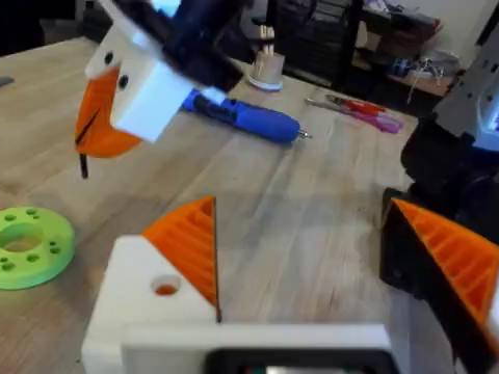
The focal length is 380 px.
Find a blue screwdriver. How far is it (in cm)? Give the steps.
Pixel: (246, 117)
Edge pixels: (240, 129), (248, 103)
Size in pixels = sqrt((248 - 240)**2 + (129 - 103)**2) = 27 px
Actual size ~ 4.4 cm
Distance = focal length * actual size / size in pixels = 380 * 4.4 / 27 = 61.9 cm
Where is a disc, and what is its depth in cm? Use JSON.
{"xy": [20, 246], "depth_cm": 34.9}
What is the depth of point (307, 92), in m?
0.86
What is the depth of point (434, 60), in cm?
167.6
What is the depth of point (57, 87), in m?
0.64
